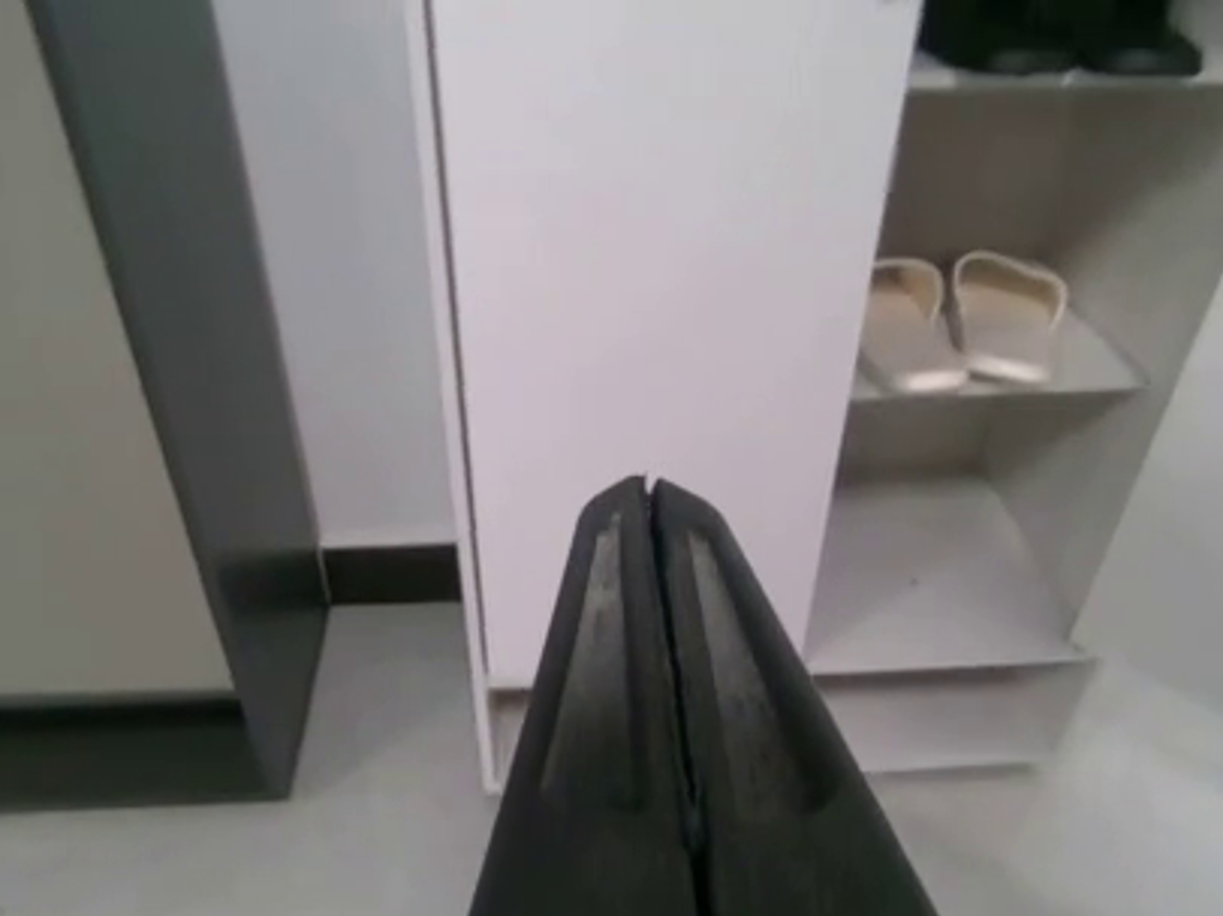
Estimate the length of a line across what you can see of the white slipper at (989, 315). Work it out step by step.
True size ~ 7.5 cm
Endpoints: (952, 308), (1055, 328)
Apparent size = sqrt((1055 - 952)**2 + (328 - 308)**2) = 105 px
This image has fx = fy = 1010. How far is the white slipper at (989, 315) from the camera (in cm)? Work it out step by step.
Distance = focal length * true size / apparent size = 1010 * 7.5 / 105 = 72.1 cm
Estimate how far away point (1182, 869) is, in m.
0.827
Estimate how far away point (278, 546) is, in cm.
87.0
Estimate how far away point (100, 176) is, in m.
0.535
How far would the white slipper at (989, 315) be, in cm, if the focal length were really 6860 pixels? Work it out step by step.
Distance = focal length * true size / apparent size = 6860 * 7.5 / 105 = 490.0 cm
